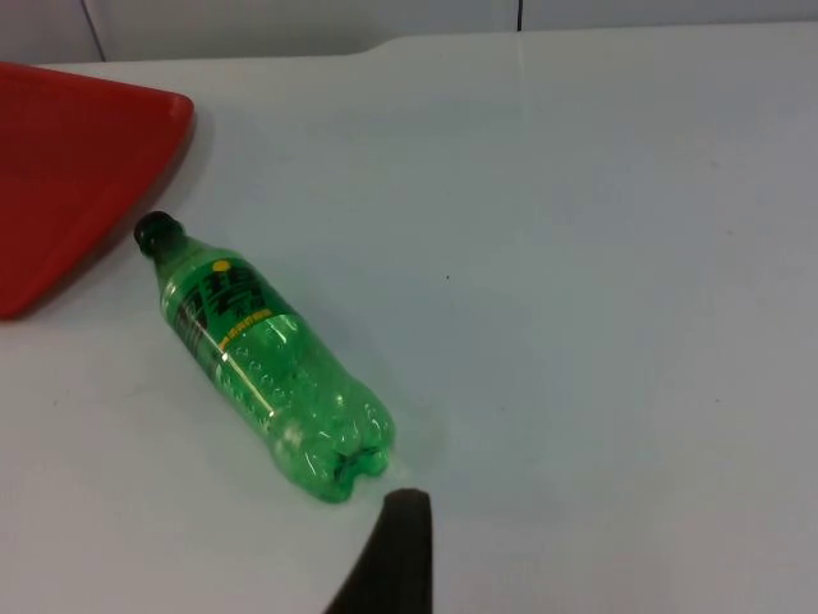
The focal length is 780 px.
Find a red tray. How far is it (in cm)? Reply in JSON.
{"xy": [86, 143], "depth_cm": 63.6}
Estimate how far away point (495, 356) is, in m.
0.487
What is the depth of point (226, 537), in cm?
41.8
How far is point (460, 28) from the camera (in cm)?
73.0
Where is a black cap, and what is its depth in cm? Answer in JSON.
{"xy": [157, 227], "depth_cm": 52.1}
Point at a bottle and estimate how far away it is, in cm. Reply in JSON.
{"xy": [327, 431], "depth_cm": 40.7}
